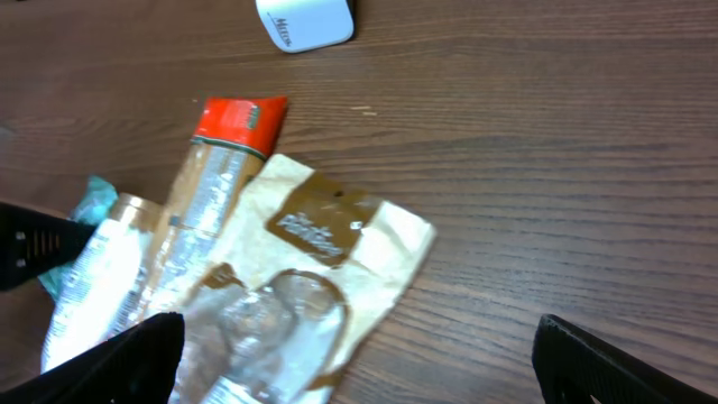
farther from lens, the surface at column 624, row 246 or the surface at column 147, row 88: surface at column 147, row 88
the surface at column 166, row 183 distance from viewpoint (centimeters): 38.2
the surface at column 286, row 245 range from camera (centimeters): 27.8
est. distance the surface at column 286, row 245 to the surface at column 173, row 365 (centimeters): 18.6
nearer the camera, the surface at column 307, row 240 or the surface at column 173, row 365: surface at column 173, row 365
